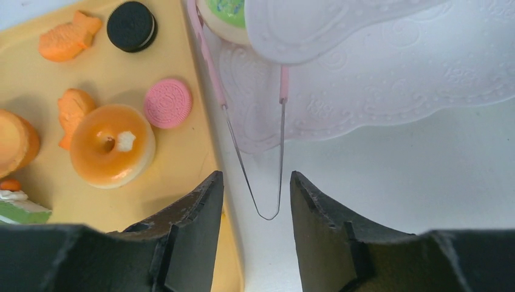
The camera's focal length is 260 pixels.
Splitting the photo into two halves along a vertical line through the gripper, is the black round seen at (131, 22) missing from the right or left part? -> right
After giving the photo a quarter turn to the right, is the gripper above or below the black round seen at (131, 22)? -> below
